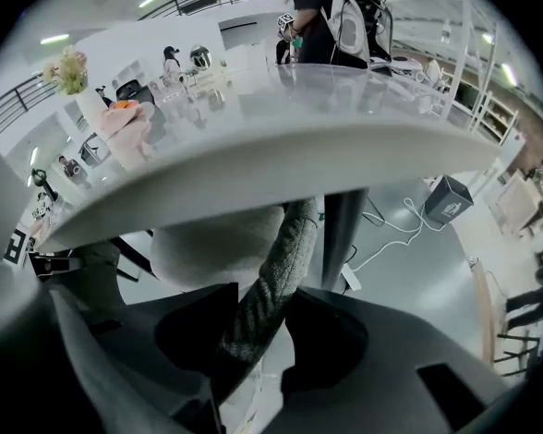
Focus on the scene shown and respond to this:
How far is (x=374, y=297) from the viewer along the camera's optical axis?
1.770 feet

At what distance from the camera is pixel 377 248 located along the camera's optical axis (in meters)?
0.666

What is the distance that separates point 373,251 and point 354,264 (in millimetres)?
145

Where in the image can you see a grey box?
(447, 199)

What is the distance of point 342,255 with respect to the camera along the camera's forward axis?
0.198 m

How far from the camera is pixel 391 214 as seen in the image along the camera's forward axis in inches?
29.97

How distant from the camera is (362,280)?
0.595 m

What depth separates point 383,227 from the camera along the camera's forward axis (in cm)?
72.5

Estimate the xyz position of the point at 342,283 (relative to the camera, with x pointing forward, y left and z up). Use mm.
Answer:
(605, -346, -324)

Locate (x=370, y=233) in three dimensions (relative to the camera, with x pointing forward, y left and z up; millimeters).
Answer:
(721, -580, -94)

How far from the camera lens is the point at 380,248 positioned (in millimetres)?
662

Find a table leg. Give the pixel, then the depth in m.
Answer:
(341, 236), 0.166 m

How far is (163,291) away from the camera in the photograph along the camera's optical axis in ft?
2.171
